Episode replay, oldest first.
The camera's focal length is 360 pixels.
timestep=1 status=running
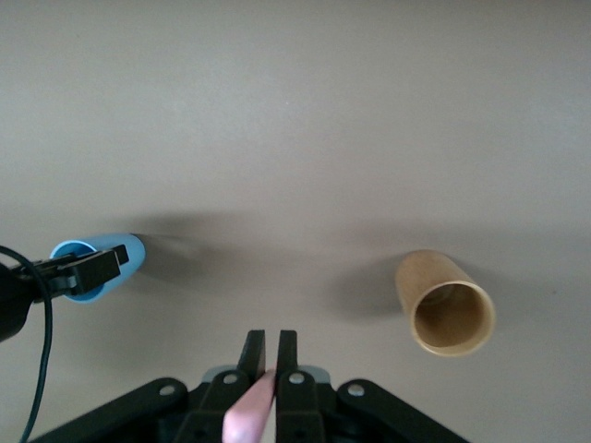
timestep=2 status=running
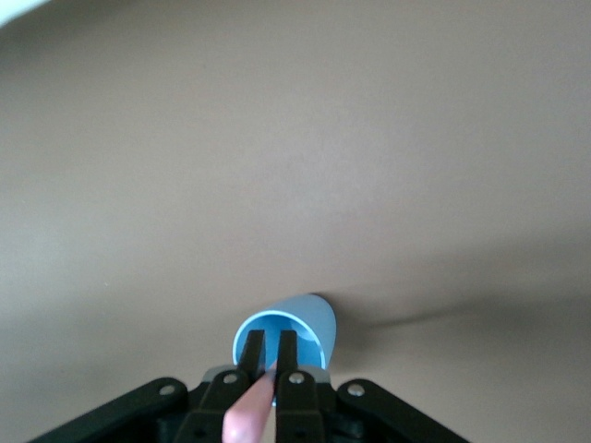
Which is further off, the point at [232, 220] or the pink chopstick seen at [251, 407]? point at [232, 220]
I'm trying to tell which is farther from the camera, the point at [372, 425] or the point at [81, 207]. point at [81, 207]
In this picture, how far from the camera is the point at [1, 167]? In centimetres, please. 51.2
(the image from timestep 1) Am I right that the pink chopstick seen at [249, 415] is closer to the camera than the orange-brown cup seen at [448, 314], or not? yes
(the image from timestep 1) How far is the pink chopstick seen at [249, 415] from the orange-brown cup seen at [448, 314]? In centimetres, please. 40.7
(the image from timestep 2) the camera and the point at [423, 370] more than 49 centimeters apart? no
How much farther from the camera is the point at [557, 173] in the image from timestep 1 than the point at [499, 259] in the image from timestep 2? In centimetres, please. 10.3
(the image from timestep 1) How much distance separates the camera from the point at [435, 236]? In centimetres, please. 47.1
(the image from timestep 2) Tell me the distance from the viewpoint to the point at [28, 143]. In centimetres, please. 49.3
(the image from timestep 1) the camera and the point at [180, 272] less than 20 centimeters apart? no
